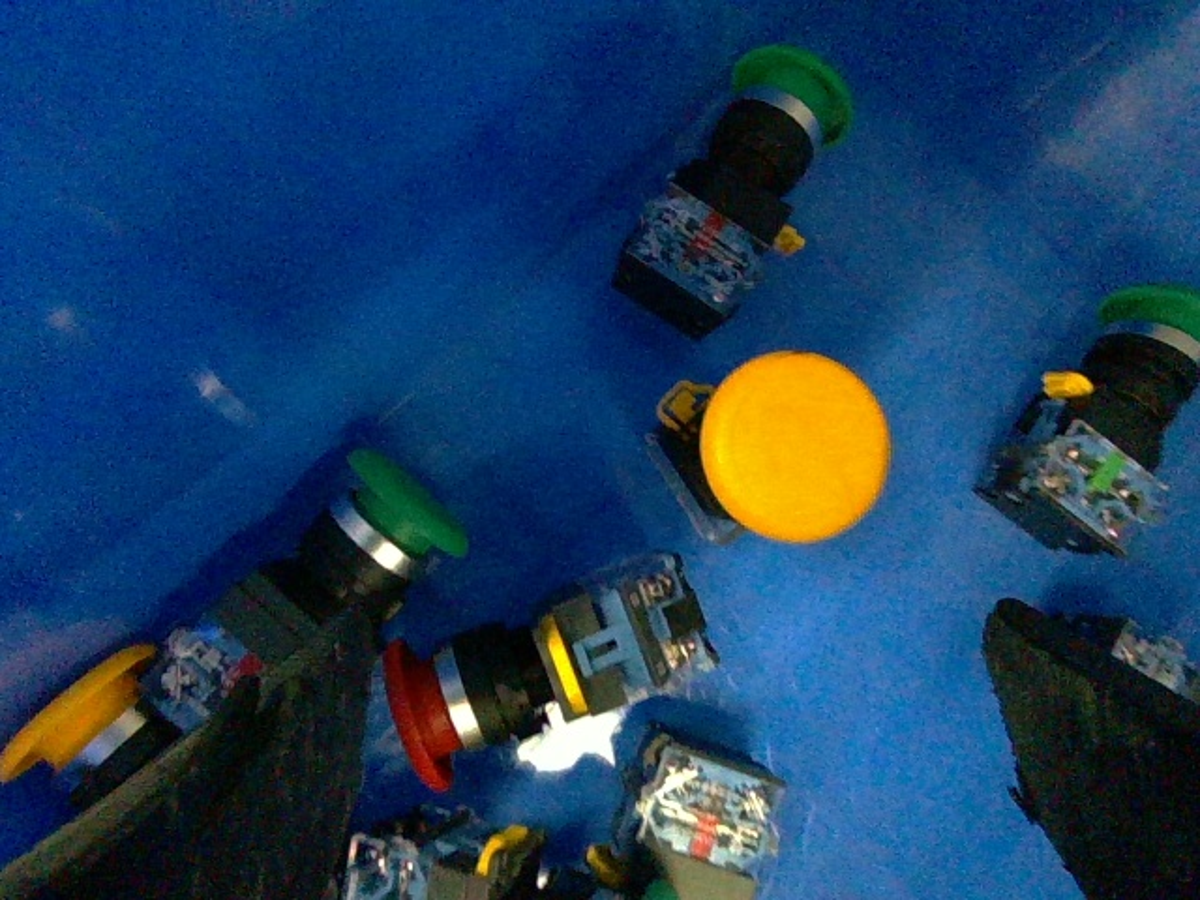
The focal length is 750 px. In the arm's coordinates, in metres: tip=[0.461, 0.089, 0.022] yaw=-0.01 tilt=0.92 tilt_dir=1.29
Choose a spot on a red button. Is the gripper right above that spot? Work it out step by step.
Red button: at (488, 690)
Spot straight below the gripper: (508, 668)
Offset right in the picture ≈ -0.005 m
Offset up in the picture ≈ -0.005 m
Picture right, in the arm's axes = (cos(yaw), sin(yaw)) = (cos(-0.01), sin(-0.01)) = (1.000, -0.010)
Picture up, in the arm's axes = (-sin(yaw), cos(yaw)) = (0.010, 1.000)
Move = offset right × picture right + offset up × picture up = -0.005 × (1.000, -0.010) + (-0.005) × (0.010, 1.000) = (-0.005, -0.005) m
Target = tip + move = (0.461, 0.089) + (-0.005, -0.005) = (0.456, 0.084) m
Length of the move = √((-0.005)² + (-0.005)²) = 0.007 m
Lined up (within 0.02 m)? 0.007 < 0.02, so yes
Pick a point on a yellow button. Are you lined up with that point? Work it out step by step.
Yellow button: at (794, 445)
Spot straight below the gripper: (508, 668)
Offset right in the picture ≈ 0.037 m
Offset up in the picture ≈ 0.038 m
Picture right, in the arm's axes = (cos(yaw), sin(yaw)) = (cos(-0.01), sin(-0.01)) = (1.000, -0.010)
Picture up, in the arm's axes = (-sin(yaw), cos(yaw)) = (0.010, 1.000)
Move = offset right × picture right + offset up × picture up = 0.037 × (1.000, -0.010) + 0.038 × (0.010, 1.000) = (0.037, 0.038) m
Target = tip + move = (0.461, 0.089) + (0.037, 0.038) = (0.498, 0.127) m
Length of the move = √(0.037² + 0.038²) = 0.053 m
Lined up (within 0.02 m)? 0.053 ≥ 0.02, so no
